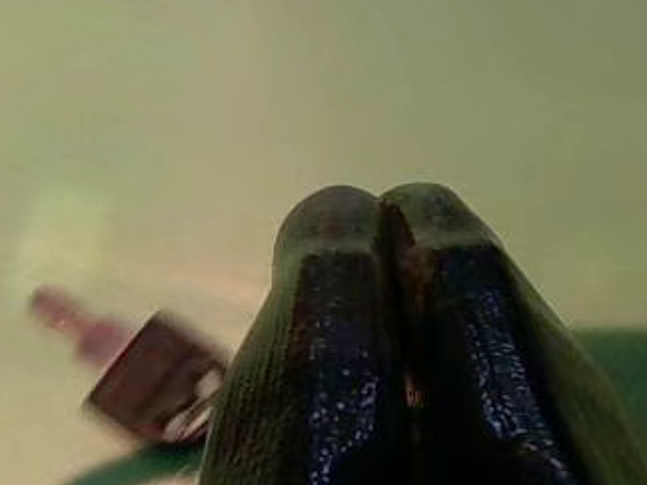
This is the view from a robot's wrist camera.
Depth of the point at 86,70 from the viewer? 16.6 centimetres
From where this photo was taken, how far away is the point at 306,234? 8.5 centimetres
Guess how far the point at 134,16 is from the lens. 17.2 centimetres
